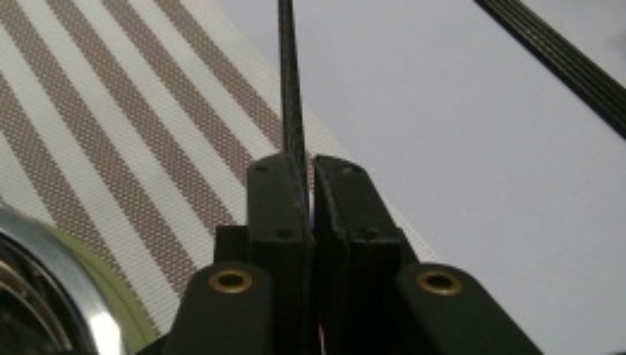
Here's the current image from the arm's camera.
Give me the range from the camera to the spot at pixel (56, 5).
23.0 cm

Pick the farther one: the spot at pixel (214, 178) or the spot at pixel (461, 135).
the spot at pixel (461, 135)

how far between the spot at pixel (461, 135) and the spot at pixel (572, 159)
5.7 cm

If you measured straight from the spot at pixel (92, 322) to the spot at pixel (214, 178) with a ruler, what would you get?
9.4 cm

Of the two, the spot at pixel (471, 142) and the spot at pixel (605, 80), which one is farther back?
the spot at pixel (605, 80)

how far away is the spot at pixel (605, 80) from the spot at pixel (471, 142)
10.0 cm

the depth at the spot at pixel (92, 322)?
11.8 cm

